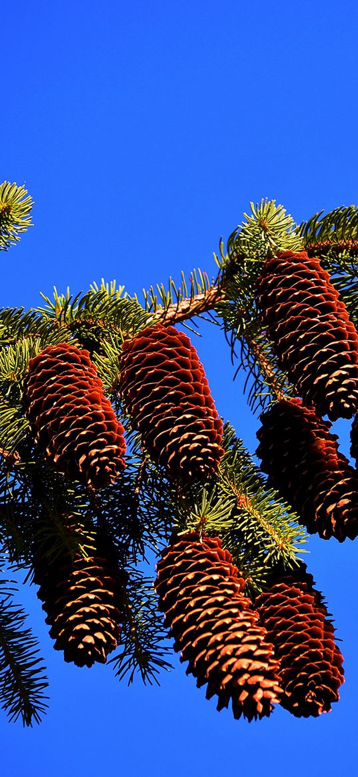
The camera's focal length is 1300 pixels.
Now find how far pixel 169,370 is from the hanging spruce cone at 217,625.

16.8 cm

Please tell me the depth of the hanging spruce cone at 217,625 as seen from the camera.

74.6 cm

What's the distance to pixel 287,495 from the camera position?

86.5 cm

What is the depth value of pixel 169,370?

82.1 cm

What depth would a depth sensor at the camera report for pixel 289,514?

85.2 cm

what's the real distance pixel 287,495 to pixel 289,514

1.8 cm

Taking 30 cm as the threshold, is pixel 47,427 beyond it from the camera? Reply YES or NO.

YES

